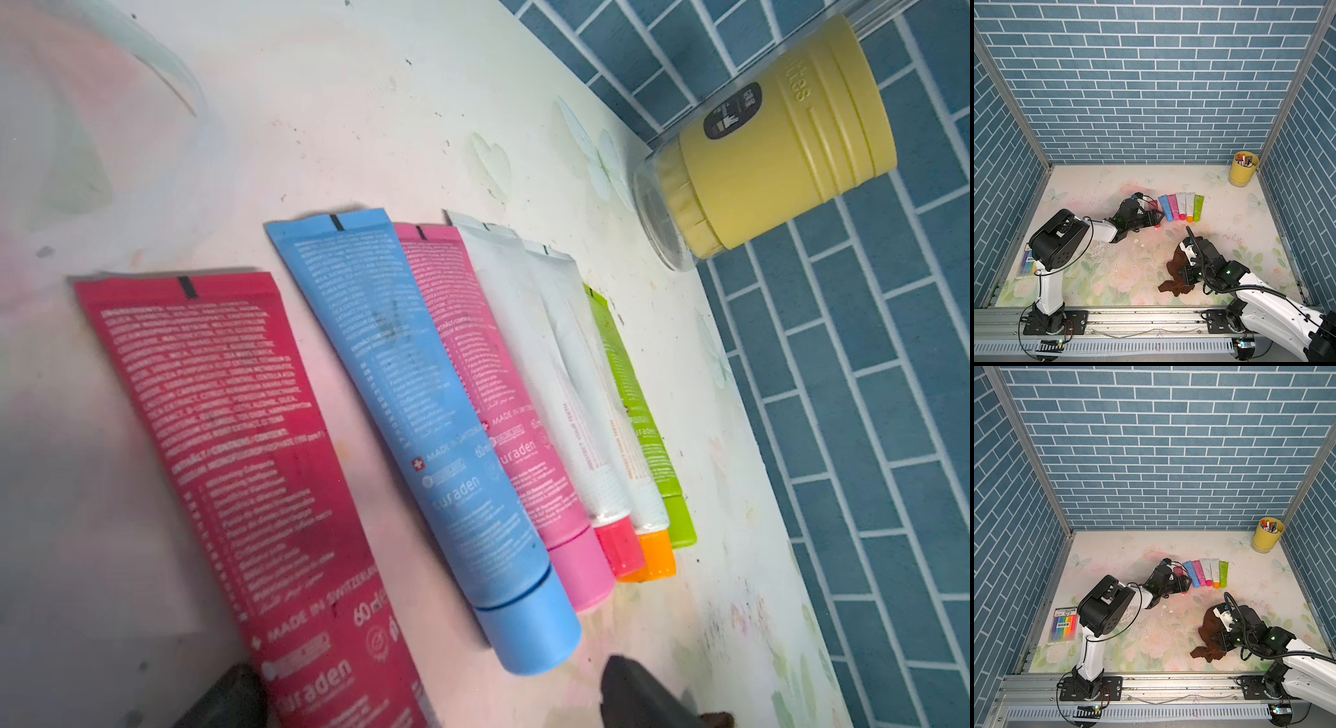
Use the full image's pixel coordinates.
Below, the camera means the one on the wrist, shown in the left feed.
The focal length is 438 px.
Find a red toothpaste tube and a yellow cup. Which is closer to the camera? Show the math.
Red toothpaste tube: pixel (240, 460), depth ~ 9.8 cm
Yellow cup: pixel (769, 149), depth ~ 33.5 cm
Compare the depths: 9.8 < 33.5
Answer: red toothpaste tube
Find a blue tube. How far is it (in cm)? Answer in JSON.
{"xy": [431, 421], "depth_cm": 13.6}
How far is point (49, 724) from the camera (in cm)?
7.7
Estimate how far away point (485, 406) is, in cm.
15.7
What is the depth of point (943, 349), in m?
0.426
